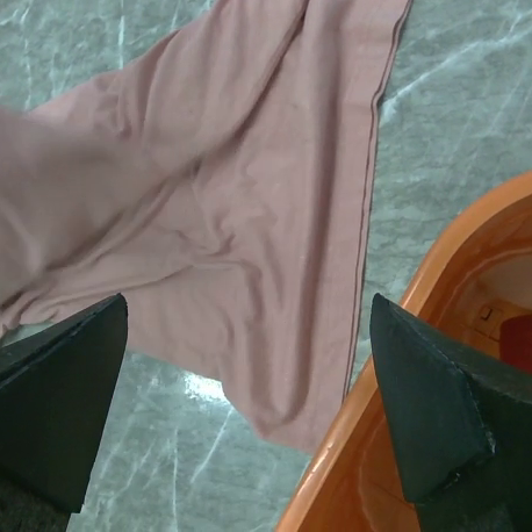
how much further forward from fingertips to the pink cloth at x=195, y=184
0.232 m.
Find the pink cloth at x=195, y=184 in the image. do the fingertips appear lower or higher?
Lower.
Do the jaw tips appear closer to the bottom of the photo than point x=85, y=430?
No.
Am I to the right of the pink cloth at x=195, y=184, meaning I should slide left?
Yes.
